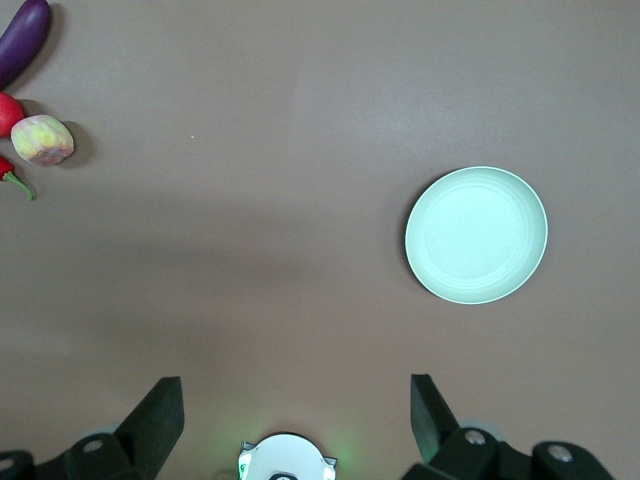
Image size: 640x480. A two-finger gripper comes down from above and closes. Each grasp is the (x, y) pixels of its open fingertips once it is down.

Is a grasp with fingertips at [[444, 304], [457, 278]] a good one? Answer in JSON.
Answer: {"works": true}

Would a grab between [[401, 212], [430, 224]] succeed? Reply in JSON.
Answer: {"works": true}

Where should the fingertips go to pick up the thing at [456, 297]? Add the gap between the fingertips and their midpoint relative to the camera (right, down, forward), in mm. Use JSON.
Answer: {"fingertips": [[462, 307], [463, 279]], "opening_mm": 50, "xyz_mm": [237, 88, 652]}

